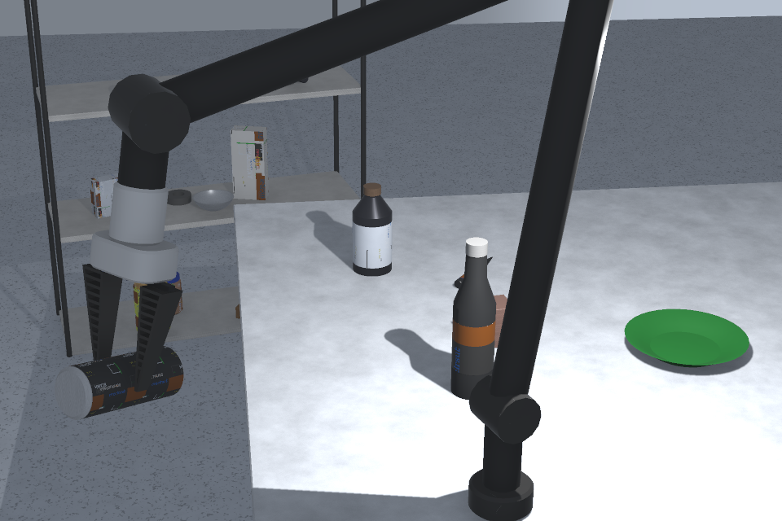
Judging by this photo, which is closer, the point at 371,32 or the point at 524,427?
the point at 371,32

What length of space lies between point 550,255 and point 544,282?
33 mm

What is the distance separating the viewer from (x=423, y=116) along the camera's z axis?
17.045 feet

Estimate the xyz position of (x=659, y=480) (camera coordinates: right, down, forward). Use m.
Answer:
(0.343, 0.281, 1.751)

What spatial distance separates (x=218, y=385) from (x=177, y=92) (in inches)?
80.83

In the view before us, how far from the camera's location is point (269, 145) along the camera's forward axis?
16.034 ft

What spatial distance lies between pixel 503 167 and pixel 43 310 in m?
1.730

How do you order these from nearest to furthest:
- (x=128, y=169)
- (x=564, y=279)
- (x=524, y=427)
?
(x=128, y=169) < (x=524, y=427) < (x=564, y=279)

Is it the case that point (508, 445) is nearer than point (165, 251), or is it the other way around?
point (165, 251)

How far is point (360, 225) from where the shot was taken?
2.282 meters

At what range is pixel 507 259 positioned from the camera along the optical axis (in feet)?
7.817

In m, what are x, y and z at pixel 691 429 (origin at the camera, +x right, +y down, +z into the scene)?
(0.410, 0.230, 1.866)

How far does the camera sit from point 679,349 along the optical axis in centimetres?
207.0

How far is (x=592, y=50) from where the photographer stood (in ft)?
4.843

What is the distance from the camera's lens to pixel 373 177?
15.095 ft

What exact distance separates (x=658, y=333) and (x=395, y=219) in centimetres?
61.9

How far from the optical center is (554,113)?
1505mm
